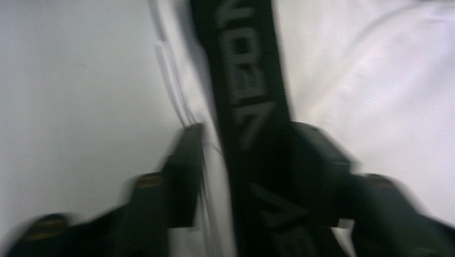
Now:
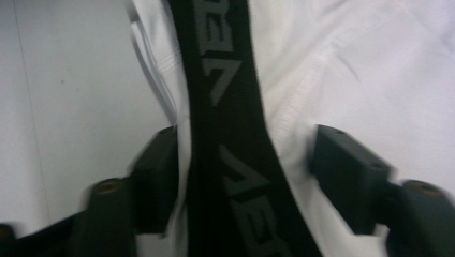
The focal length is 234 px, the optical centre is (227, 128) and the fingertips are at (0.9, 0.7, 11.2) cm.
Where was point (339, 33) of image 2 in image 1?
[362, 65]
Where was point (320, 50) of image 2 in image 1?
[345, 78]
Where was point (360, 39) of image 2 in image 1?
[378, 68]
